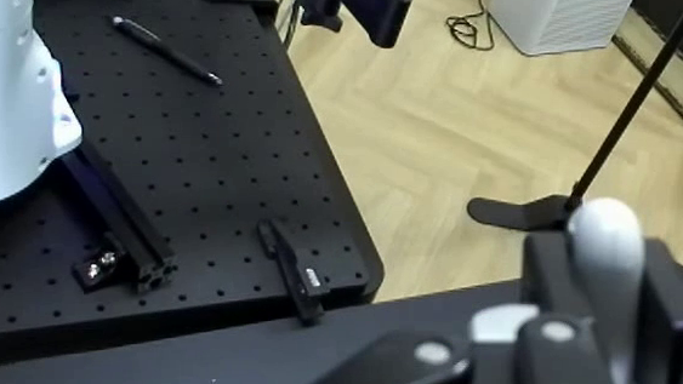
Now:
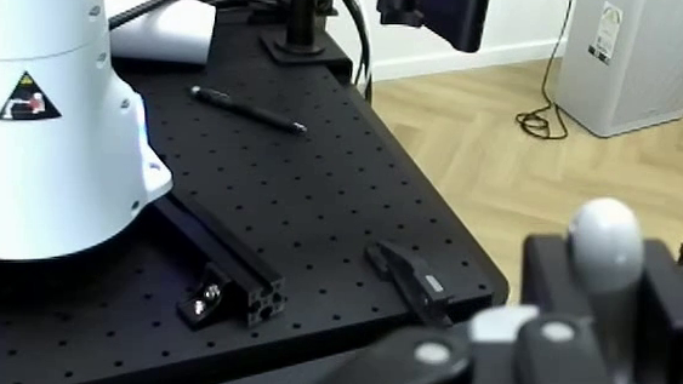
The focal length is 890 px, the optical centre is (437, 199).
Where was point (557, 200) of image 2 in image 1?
[472, 114]
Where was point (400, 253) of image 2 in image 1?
[288, 238]
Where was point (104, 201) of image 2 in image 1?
[13, 161]
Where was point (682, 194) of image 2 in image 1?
[591, 127]
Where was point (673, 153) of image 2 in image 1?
[591, 82]
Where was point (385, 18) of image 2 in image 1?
[307, 16]
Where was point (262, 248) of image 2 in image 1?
[161, 211]
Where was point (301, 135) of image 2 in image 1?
[215, 86]
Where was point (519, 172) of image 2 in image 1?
[439, 80]
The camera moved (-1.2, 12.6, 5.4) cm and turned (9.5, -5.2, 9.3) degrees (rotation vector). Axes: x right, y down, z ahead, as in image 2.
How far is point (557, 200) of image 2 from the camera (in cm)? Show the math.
Match in image 1: (472, 114)
Lens distortion: small
Corrected for the turn = (472, 114) rotated by (-9.5, 5.2, -9.3) degrees = (551, 250)
Disparity in y = 250 - 200 = 50 px
Pixels from centre = 250 - 199 = 51 px
Depth = (focal length * move down - pixels from centre * move ahead) / disparity = (890 * 12.6 - 51 * 5.4) / 50 = (11214 - 275.4) / 50 = 10938.6 / 50 = 218.8 cm
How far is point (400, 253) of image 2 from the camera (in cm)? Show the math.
Match in image 1: (288, 238)
Lens distortion: small
Corrected for the turn = (288, 238) rotated by (-9.5, 5.2, -9.3) degrees = (388, 404)
Disparity in y = 404 - 253 = 151 px
Pixels from centre = 404 - 199 = 205 px
Depth = (focal length * move down - pixels from centre * move ahead) / disparity = (890 * 12.6 - 205 * 5.4) / 151 = (11214 - 1107) / 151 = 10107 / 151 = 66.9 cm
